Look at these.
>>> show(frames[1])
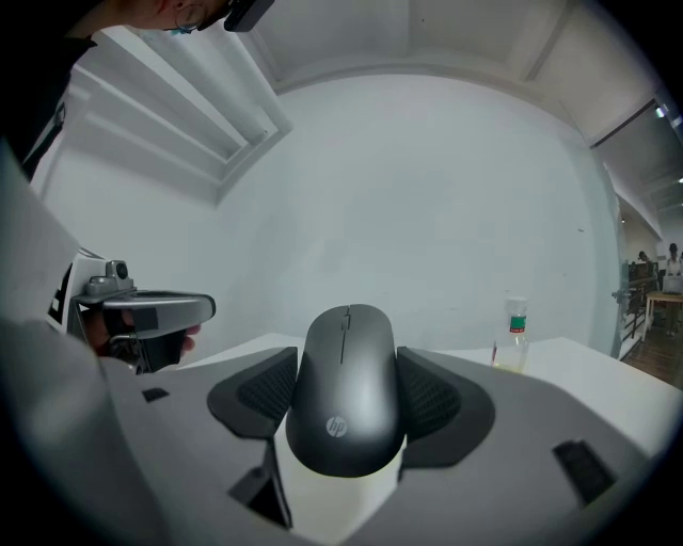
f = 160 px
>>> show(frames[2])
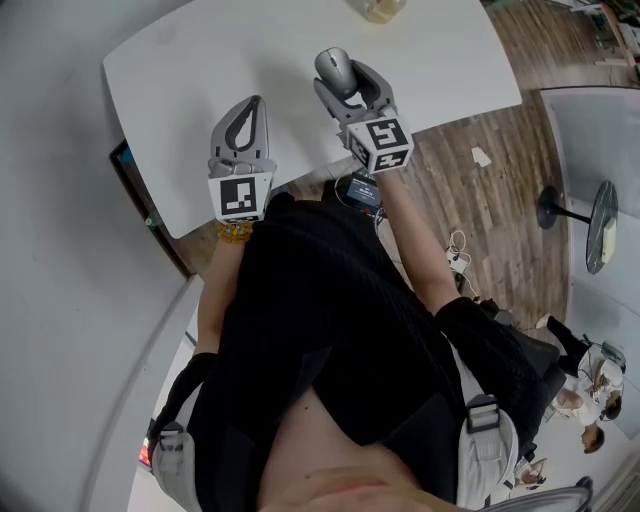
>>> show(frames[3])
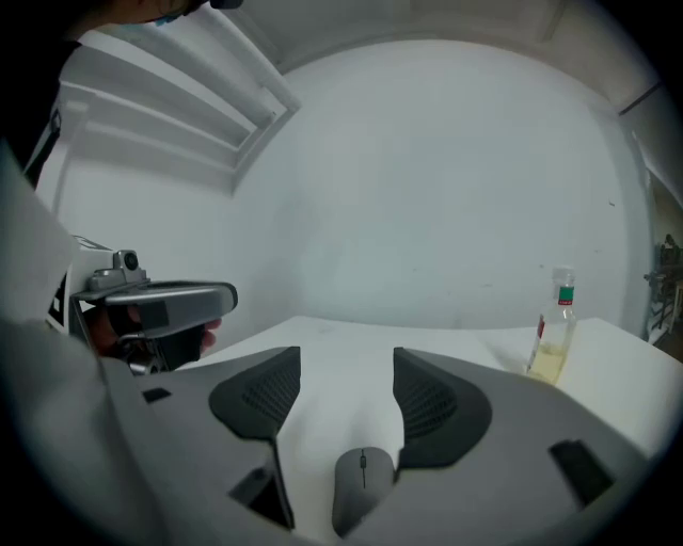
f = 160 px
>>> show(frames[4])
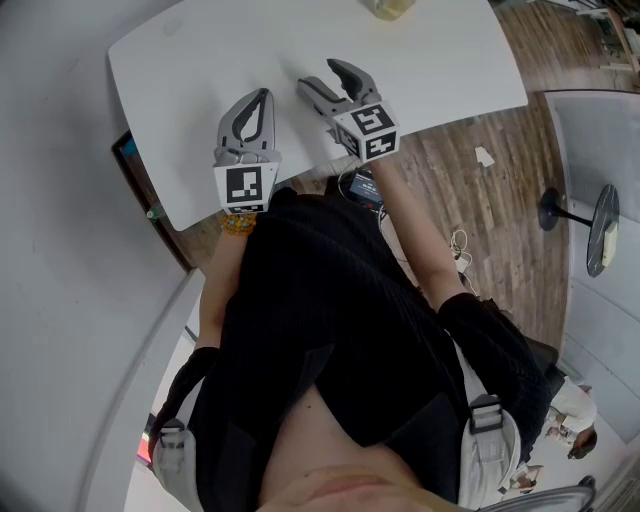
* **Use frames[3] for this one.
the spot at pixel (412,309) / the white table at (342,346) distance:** 32 centimeters
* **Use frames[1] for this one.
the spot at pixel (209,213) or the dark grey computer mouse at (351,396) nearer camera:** The dark grey computer mouse at (351,396)
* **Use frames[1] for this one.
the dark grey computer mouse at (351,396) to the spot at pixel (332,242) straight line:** 62 centimeters
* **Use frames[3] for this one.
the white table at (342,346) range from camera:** 40 centimeters
